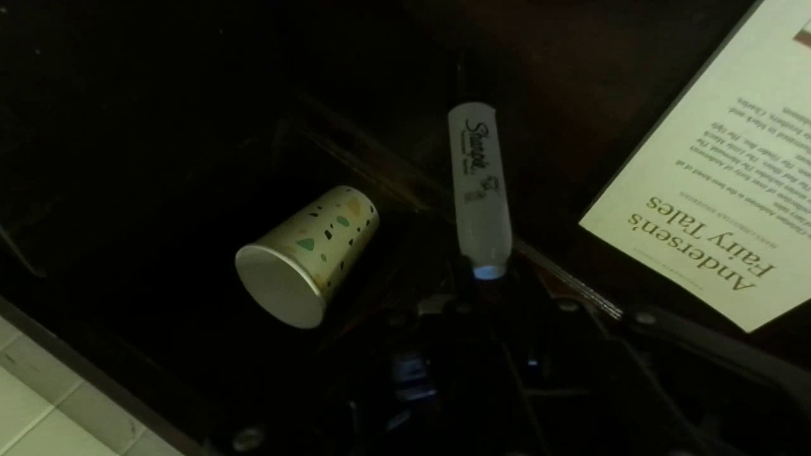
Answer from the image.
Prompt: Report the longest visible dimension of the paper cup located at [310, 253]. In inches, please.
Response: 5.0 in

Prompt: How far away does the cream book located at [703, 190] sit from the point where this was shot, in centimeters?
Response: 26.9 cm

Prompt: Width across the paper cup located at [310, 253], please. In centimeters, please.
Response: 6.9 cm

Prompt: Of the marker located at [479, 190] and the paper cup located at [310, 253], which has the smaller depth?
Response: the marker

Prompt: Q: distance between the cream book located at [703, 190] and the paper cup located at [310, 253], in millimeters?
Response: 262 mm

